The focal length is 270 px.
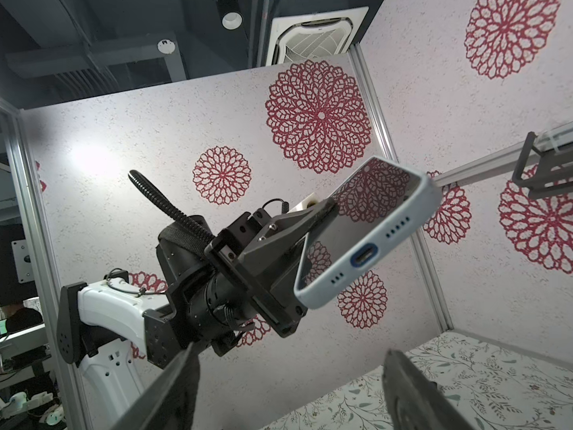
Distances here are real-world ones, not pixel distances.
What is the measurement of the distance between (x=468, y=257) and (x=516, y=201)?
0.21 metres

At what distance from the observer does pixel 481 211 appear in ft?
2.17

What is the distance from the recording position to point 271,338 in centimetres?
77.3

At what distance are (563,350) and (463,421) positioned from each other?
2.544 ft

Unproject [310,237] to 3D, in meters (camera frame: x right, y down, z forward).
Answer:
(0.018, 0.015, 0.190)

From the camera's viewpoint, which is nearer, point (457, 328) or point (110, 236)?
point (110, 236)

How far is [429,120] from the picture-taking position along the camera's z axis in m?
0.74

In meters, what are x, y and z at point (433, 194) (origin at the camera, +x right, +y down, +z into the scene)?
(0.056, -0.007, 0.099)

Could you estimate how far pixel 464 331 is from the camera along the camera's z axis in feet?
2.60

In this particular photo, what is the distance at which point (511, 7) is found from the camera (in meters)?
0.49

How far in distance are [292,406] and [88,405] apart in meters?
0.51

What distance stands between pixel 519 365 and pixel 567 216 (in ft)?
1.02

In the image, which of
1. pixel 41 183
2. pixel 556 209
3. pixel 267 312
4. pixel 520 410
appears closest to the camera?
pixel 267 312

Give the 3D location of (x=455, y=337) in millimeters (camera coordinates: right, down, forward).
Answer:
(484, 328, 749)

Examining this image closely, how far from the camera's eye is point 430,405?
0.217ft

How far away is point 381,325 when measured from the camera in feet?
2.76

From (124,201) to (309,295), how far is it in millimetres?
784

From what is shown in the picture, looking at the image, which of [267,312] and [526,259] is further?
[526,259]

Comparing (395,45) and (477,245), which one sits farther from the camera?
(395,45)

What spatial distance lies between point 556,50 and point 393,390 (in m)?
0.65

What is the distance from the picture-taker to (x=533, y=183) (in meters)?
0.43

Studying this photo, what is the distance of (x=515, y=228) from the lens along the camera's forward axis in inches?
23.27

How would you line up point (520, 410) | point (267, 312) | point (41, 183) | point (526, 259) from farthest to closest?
point (41, 183), point (526, 259), point (520, 410), point (267, 312)
